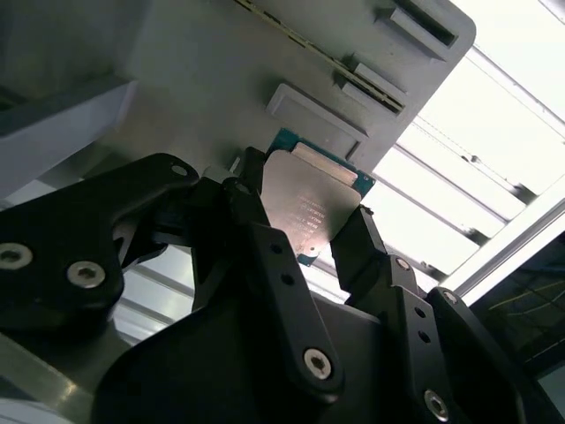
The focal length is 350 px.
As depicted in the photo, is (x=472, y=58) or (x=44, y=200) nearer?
(x=44, y=200)

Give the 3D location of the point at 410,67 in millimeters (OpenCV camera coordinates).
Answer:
(68, -75, 183)

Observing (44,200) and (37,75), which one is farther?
(37,75)

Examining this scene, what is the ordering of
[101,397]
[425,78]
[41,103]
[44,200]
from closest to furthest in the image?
[101,397]
[44,200]
[41,103]
[425,78]

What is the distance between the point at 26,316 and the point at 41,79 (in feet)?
0.620

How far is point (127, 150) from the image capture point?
210mm

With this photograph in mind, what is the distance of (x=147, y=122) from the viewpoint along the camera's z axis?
20.1 cm

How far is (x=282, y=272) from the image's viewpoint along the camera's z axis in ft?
0.260

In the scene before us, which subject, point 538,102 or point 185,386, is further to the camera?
point 538,102

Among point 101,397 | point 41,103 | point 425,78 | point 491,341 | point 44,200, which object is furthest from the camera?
point 425,78

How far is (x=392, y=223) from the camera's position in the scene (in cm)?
23.9

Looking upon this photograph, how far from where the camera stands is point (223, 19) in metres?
0.175

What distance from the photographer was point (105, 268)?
0.214 feet

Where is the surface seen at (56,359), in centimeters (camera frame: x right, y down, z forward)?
(-3.5, 2.3, 5.4)

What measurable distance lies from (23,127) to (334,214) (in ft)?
0.376

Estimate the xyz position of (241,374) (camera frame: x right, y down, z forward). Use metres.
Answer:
(-0.007, 0.030, 0.064)

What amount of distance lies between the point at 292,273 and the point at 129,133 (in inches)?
6.51

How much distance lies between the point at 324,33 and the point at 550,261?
1427 millimetres

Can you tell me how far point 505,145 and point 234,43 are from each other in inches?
6.69

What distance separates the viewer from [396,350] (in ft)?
0.257

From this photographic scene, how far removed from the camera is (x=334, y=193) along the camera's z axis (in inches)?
5.46

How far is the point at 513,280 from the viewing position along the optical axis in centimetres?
127.8

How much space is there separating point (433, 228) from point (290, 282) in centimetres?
19.0
